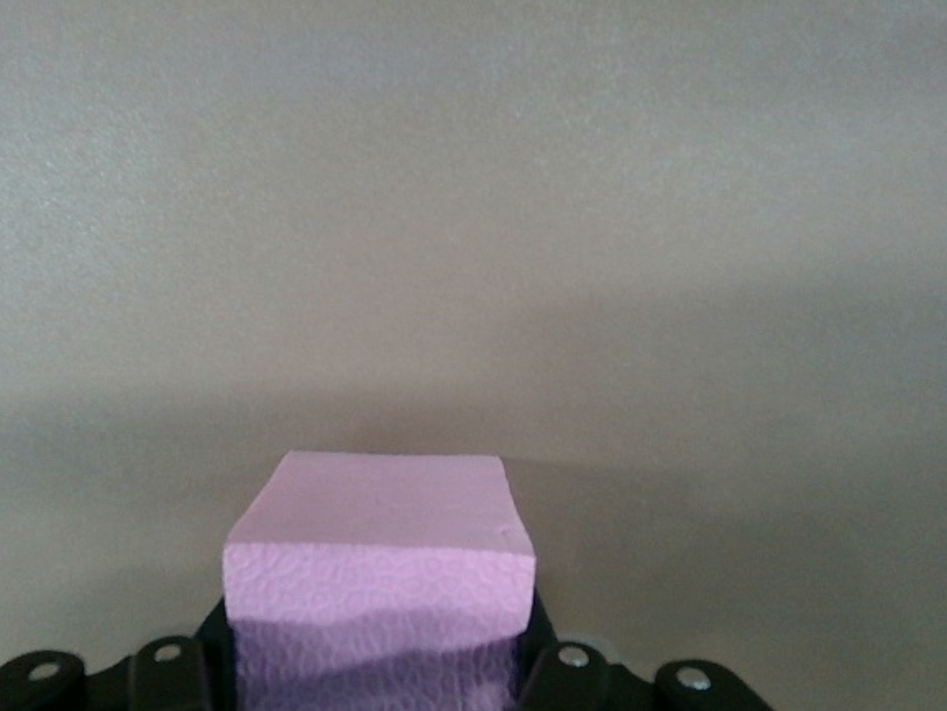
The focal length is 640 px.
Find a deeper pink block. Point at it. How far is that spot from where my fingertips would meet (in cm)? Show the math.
Where the fingertips would meet: pixel (387, 613), depth ≈ 16.4 cm
Deeper pink block: pixel (379, 572), depth ≈ 11.6 cm
Ahead = object depth − fingertip depth = 11.6 − 16.4 = -4.8 cm
Right of the fingertips ≈ 0.2 cm
Down from the fingertips ≈ -2.6 cm
Total distance = √(ahead² + right² + down²) = √((-4.8)² + 0.2² + (-2.6)²) = 5.5 cm
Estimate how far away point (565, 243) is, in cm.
16.5
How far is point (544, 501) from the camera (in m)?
0.18
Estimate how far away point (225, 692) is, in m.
0.12
